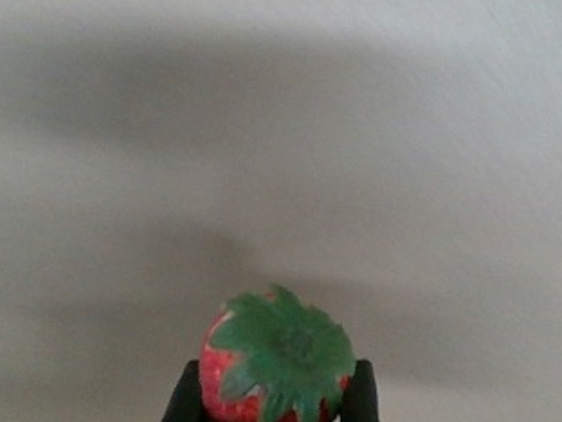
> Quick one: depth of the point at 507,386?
22.2 centimetres
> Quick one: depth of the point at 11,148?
21.5 centimetres
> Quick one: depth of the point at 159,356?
22.9 centimetres
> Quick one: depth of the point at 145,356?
23.0 centimetres
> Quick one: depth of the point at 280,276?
22.0 centimetres
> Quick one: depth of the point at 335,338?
15.7 centimetres
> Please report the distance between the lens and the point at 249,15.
20.0 centimetres
